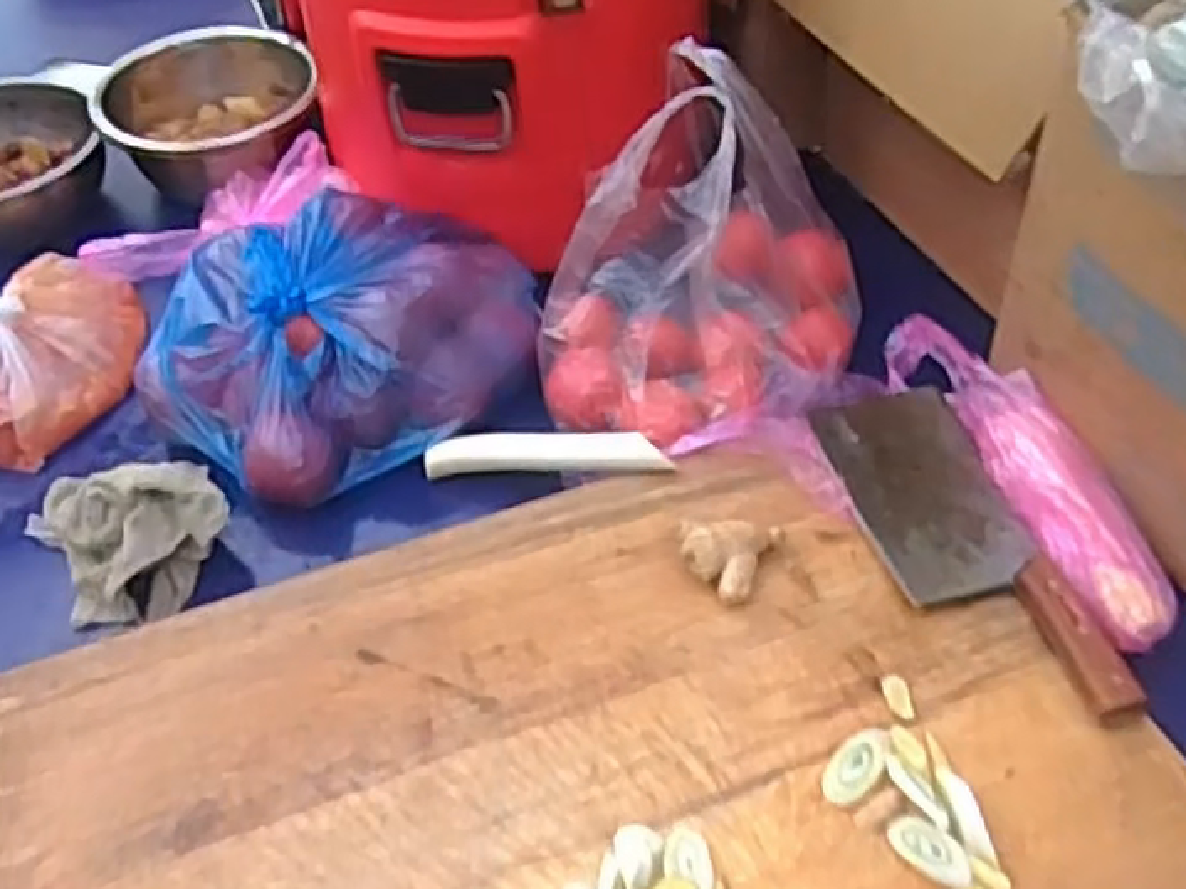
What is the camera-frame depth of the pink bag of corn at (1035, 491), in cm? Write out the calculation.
Opposite edges: (905, 319), (1174, 628)
Actual span across the line of sight ≈ 29.2 cm
Apparent span = √((1174 - 905)² + (628 - 319)²) = 410 px
Focal length ≈ 1190 px
Distance = focal length × actual span / apparent span = 1190 × 29.2 / 410 = 84.8 cm
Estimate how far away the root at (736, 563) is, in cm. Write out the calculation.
Opposite edges: (678, 540), (780, 540)
Actual span across the line of sight ≈ 7.1 cm
Apparent span = 780 - 678 = 102 px
Distance = focal length × actual span / apparent span = 1190 × 7.1 / 102 = 82.8 cm
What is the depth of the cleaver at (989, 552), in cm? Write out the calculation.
Opposite edges: (874, 391), (1102, 720)
Actual span across the line of sight ≈ 27.8 cm
Apparent span = √((1102 - 874)² + (720 - 391)²) = 400 px
Distance = focal length × actual span / apparent span = 1190 × 27.8 / 400 = 82.7 cm
